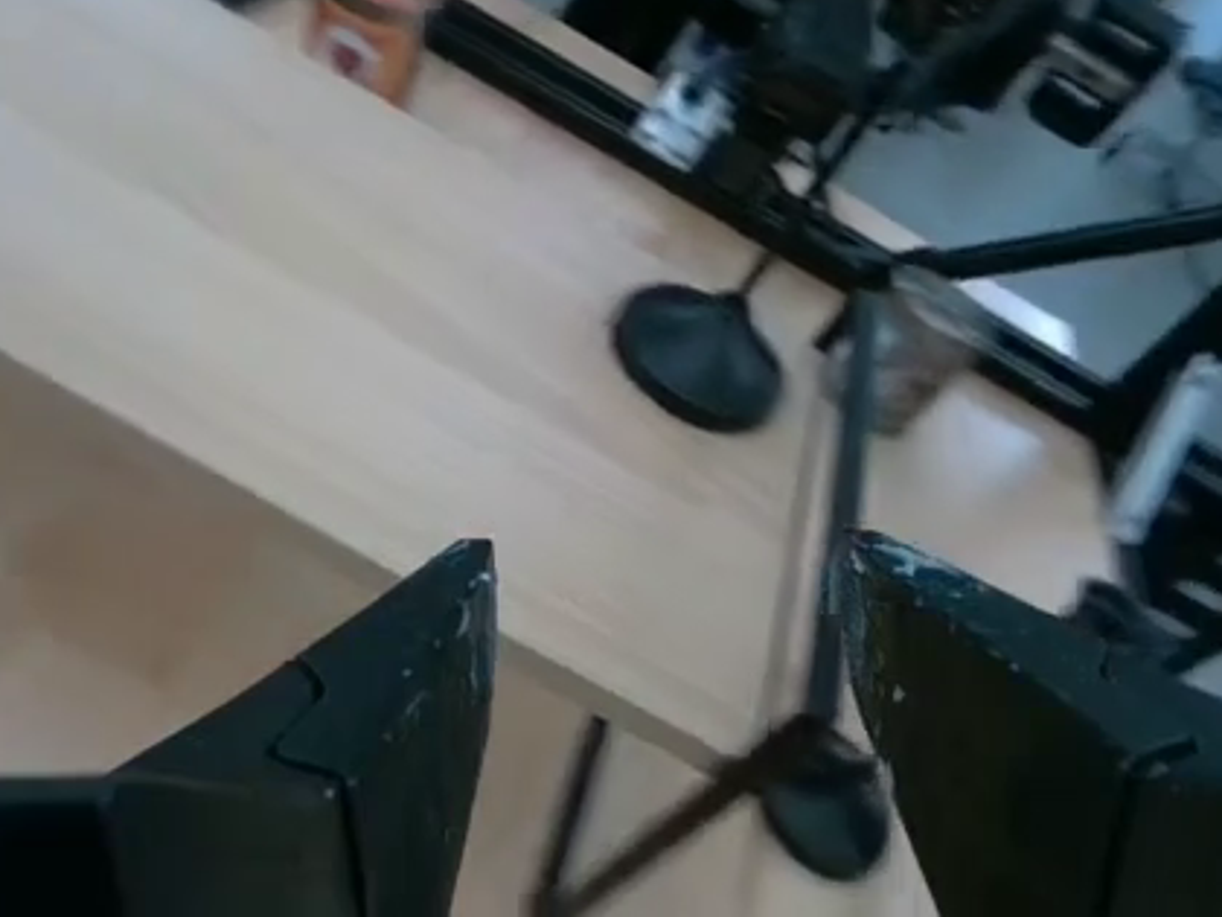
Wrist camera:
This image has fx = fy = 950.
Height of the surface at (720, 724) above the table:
0 cm
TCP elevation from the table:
11 cm
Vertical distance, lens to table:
19 cm
